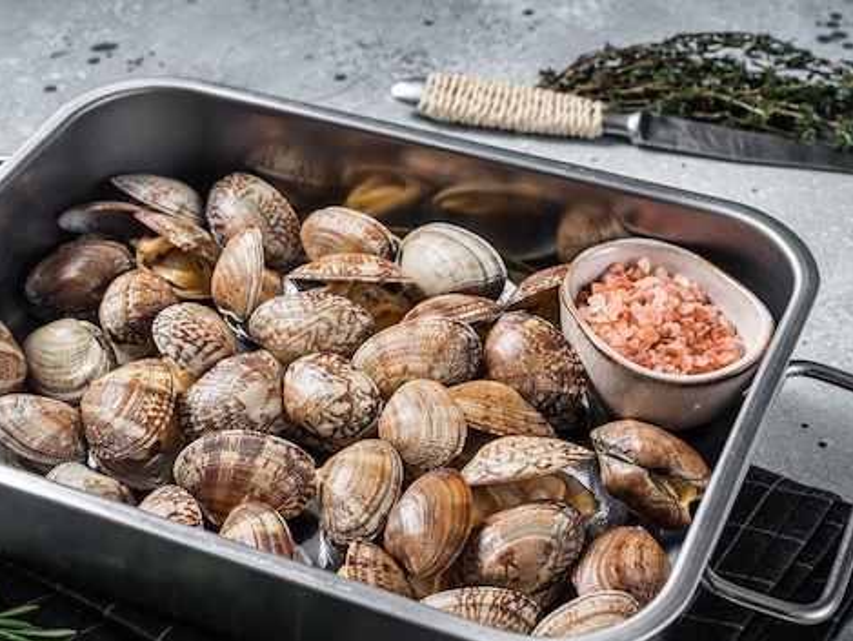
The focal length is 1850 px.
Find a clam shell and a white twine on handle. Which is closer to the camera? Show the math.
Clam shell: at (246, 472), depth: about 56.1 cm
White twine on handle: at (510, 106), depth: about 76.5 cm
Compare the depths: 56.1 < 76.5
Closer: clam shell
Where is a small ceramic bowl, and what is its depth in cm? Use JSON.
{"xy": [652, 383], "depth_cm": 58.5}
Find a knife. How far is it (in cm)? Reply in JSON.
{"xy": [632, 128], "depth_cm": 75.2}
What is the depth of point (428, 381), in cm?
58.0
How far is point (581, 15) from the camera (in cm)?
84.6
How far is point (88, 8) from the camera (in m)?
0.855
